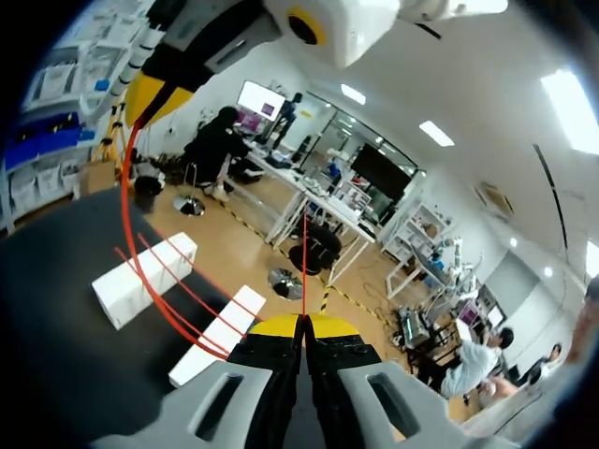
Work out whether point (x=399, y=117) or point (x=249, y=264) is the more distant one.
The more distant is point (x=399, y=117).
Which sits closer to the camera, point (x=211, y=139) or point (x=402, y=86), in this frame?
That would be point (x=211, y=139).
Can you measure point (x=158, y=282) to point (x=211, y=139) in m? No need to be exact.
That's roughly 1.4m.
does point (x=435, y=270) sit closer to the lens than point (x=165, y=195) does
No.
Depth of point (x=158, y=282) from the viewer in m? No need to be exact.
Looks like 0.3m.
